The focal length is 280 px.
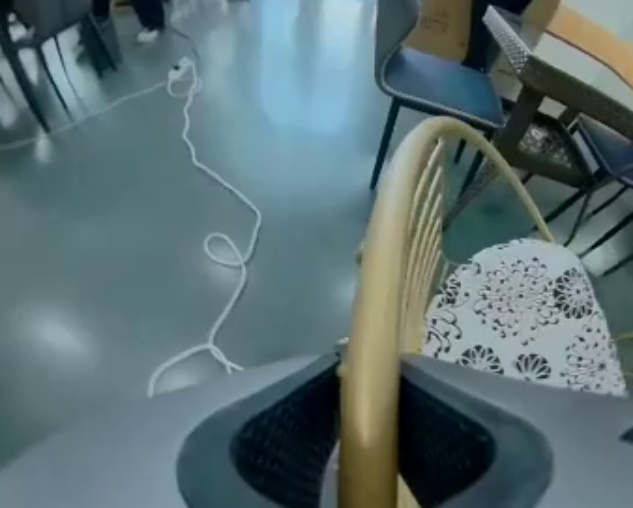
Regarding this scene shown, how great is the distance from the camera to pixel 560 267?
1.059ft

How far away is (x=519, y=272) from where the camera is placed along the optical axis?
0.338m

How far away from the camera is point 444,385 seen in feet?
0.234

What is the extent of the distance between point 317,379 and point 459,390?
4.3cm

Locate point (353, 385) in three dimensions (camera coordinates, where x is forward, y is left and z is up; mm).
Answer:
(86, -11, -42)

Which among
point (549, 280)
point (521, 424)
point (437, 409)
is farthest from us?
point (549, 280)

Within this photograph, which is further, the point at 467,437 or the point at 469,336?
the point at 469,336

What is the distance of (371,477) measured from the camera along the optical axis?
0.073 meters

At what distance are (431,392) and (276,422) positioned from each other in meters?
0.043

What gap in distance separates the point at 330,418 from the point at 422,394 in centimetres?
3.7

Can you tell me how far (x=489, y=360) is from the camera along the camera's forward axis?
0.319 meters

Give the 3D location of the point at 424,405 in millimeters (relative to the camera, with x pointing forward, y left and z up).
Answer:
(75, -30, -45)

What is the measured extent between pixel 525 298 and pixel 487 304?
0.188 feet

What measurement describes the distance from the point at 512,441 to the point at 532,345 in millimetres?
372

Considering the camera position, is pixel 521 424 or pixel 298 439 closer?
pixel 521 424

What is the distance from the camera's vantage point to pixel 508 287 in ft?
1.108

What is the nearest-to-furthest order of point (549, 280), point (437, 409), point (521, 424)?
point (521, 424) < point (437, 409) < point (549, 280)

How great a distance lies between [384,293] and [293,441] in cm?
5.5

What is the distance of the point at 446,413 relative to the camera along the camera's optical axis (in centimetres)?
6.5

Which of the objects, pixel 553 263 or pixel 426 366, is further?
pixel 553 263

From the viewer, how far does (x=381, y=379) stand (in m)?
0.084

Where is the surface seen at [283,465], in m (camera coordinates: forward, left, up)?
(0.074, 0.011, -0.062)

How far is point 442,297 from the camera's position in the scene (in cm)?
35.0
